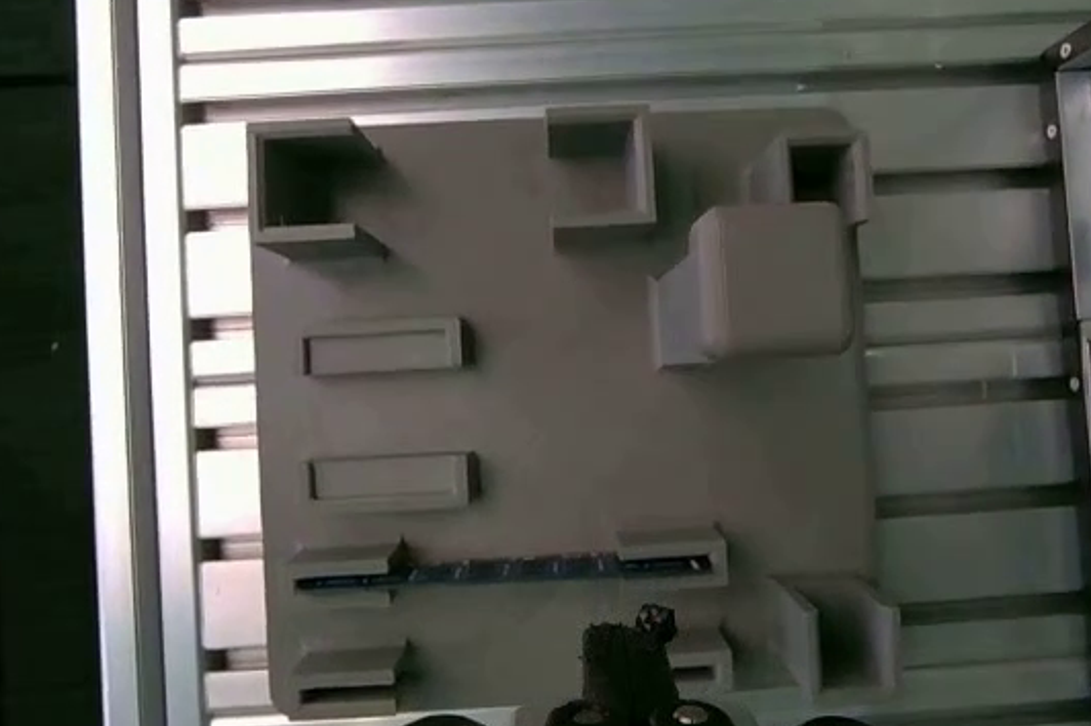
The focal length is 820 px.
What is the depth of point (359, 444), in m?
0.28
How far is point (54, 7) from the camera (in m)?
1.14
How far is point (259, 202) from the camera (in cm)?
25.2
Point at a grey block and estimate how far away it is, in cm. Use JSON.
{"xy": [761, 288], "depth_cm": 15.1}
